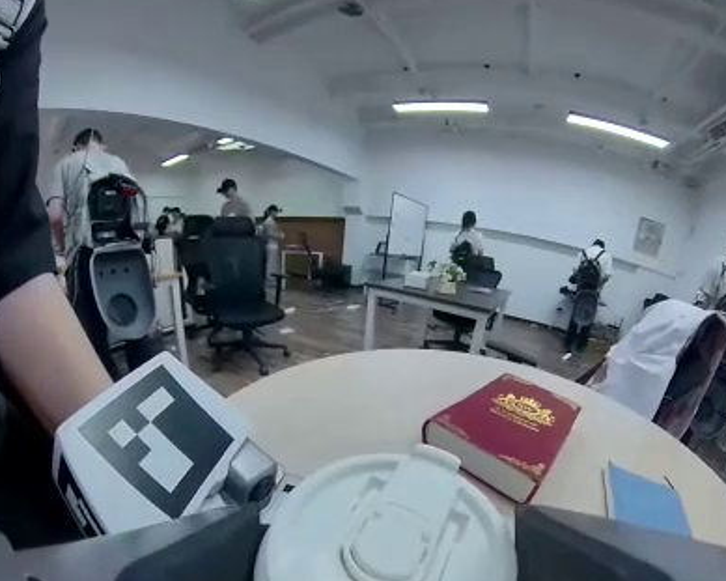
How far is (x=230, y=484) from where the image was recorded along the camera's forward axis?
0.107 meters

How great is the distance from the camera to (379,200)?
5545 millimetres

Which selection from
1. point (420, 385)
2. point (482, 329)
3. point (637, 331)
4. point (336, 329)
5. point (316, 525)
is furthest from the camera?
point (336, 329)

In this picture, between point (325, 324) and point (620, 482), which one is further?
point (325, 324)

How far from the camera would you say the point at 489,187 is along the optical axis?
4.495 metres

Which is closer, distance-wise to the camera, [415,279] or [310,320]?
[415,279]

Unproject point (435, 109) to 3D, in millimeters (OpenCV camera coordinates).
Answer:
(971, -2626, 3852)

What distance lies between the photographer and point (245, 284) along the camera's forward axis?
2413 mm

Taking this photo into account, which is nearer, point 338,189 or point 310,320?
point 310,320

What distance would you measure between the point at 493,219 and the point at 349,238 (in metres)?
2.826

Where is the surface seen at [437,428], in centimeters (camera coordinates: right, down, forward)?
(10.4, 18.8, 34.8)

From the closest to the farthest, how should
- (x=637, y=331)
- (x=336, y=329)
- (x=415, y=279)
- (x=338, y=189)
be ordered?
(x=637, y=331) < (x=415, y=279) < (x=336, y=329) < (x=338, y=189)

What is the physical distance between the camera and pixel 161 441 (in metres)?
0.092

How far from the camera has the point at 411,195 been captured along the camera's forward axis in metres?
5.199

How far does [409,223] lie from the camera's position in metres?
4.696

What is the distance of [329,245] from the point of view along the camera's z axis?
6.077 meters

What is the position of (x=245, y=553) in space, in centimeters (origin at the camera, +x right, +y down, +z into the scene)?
(-3.6, 7.1, 5.4)

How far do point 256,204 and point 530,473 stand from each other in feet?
20.961

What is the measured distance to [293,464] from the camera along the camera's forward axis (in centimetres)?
31.5

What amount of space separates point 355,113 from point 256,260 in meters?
4.046

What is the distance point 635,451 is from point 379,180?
5686 mm

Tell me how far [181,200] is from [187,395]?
644.6 centimetres

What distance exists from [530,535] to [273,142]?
4.510m
